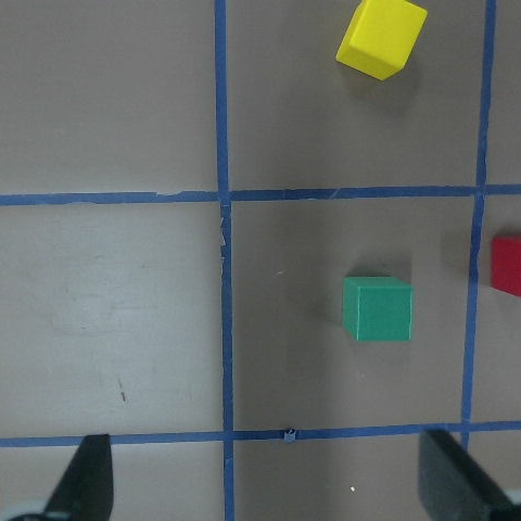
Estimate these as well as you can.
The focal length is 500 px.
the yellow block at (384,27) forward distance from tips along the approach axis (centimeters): 26.2
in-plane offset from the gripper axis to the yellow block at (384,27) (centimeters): right 11.7 and up 21.8
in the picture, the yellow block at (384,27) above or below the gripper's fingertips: above
